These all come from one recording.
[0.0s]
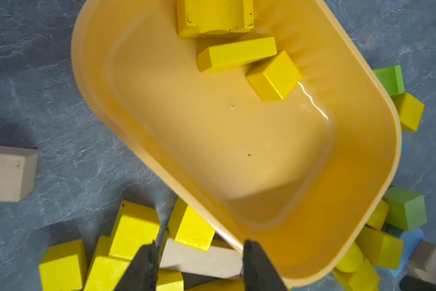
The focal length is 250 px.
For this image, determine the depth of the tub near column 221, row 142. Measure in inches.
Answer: 9.1 inches.
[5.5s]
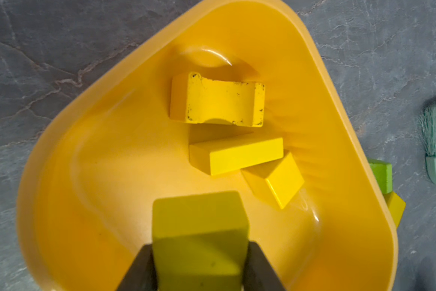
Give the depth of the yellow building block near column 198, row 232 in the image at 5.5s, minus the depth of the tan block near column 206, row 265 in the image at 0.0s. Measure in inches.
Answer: -5.6 inches.
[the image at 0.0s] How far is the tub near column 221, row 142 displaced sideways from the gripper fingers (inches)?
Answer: Right 0.9 inches.
